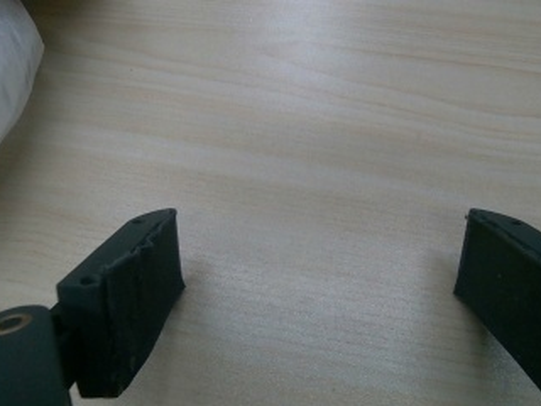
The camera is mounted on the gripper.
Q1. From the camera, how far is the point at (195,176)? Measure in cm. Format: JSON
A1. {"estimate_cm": 13.5}

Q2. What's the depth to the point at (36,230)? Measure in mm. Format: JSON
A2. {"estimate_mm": 128}

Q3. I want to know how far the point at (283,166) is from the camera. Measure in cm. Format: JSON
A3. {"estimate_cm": 13.5}

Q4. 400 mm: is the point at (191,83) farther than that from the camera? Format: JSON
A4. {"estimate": false}

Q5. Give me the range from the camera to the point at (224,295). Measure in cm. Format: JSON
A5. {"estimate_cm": 11.5}

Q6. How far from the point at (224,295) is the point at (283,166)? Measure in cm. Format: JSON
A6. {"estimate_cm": 5.0}

